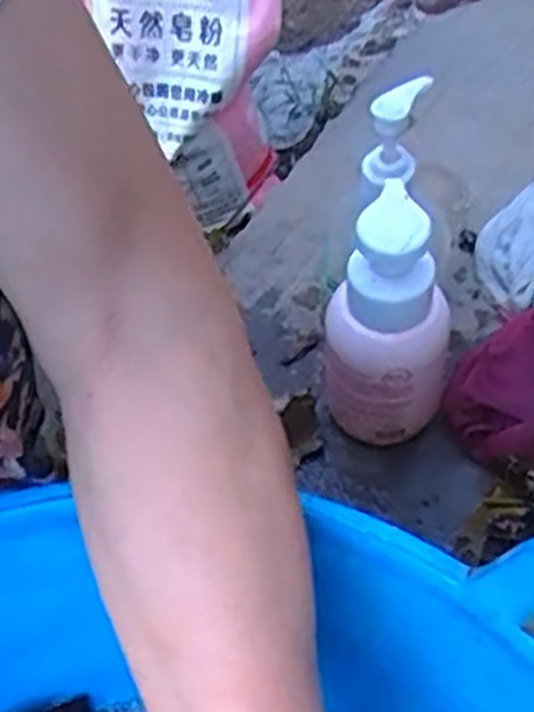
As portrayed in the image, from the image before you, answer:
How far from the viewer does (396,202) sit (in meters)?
0.45

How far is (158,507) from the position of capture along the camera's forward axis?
0.830 feet

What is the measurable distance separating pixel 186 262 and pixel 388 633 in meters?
0.17

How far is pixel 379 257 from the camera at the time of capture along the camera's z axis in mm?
432

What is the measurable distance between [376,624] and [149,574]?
114mm

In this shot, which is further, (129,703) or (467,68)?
(467,68)

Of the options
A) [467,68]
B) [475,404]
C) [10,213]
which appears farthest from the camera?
[467,68]

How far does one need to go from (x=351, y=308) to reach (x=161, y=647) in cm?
24.7

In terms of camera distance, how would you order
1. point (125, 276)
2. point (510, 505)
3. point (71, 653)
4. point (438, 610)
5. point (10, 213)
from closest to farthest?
point (10, 213), point (125, 276), point (438, 610), point (71, 653), point (510, 505)

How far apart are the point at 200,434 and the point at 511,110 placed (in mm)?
579

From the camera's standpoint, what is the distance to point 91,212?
0.22 m

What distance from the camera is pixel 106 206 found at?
0.22 m

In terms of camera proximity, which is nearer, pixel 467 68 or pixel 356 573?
pixel 356 573

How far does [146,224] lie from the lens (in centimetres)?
23.7

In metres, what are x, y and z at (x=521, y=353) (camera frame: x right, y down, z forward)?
(0.154, 0.000, 0.535)

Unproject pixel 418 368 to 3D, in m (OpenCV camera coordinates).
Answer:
(0.081, 0.008, 0.473)

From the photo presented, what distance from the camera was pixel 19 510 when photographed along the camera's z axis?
1.049ft

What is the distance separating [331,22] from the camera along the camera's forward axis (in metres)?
0.94

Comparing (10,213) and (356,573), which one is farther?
(356,573)

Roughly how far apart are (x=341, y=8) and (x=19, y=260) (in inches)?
31.91

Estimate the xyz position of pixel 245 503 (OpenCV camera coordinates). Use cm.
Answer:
(-0.6, 4.4, 25.8)

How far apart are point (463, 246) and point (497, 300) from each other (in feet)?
0.18

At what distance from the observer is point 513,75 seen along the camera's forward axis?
30.36 inches
